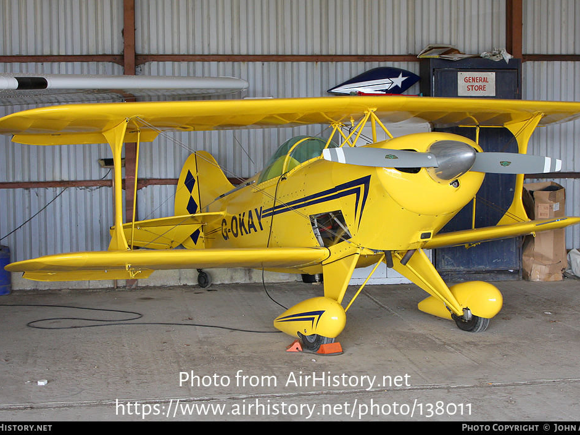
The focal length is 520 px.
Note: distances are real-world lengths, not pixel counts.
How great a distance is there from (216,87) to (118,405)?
4.41m

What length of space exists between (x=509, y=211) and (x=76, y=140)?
15.8 ft

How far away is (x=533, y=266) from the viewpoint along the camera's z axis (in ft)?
25.5

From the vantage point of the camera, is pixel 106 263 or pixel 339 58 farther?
pixel 339 58

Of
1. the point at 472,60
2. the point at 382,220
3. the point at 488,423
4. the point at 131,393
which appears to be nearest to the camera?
the point at 488,423

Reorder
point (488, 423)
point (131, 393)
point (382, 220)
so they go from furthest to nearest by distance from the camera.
point (382, 220) > point (131, 393) > point (488, 423)

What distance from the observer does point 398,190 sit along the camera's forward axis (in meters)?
4.02

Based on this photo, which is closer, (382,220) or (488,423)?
(488,423)

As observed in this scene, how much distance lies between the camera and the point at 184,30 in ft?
26.0

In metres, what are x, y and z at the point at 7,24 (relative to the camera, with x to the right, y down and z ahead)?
(-4.13, -2.82, 7.63)

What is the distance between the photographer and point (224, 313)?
6.06m

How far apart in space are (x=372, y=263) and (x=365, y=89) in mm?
3593

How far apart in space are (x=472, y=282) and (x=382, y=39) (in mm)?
4653

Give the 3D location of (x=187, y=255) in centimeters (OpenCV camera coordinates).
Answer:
(-84, 31, 425)

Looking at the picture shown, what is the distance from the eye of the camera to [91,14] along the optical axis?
7744 mm

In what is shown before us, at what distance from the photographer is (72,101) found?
7201 mm

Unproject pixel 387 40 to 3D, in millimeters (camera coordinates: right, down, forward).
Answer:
(1547, -2818, 8253)

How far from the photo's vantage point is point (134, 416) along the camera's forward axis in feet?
10.5

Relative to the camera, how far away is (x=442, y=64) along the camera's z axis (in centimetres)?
771

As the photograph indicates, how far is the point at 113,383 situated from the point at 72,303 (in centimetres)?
331

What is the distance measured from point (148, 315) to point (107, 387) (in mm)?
2324

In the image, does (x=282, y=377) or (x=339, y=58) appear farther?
(x=339, y=58)

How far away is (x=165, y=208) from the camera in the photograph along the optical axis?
8.00m
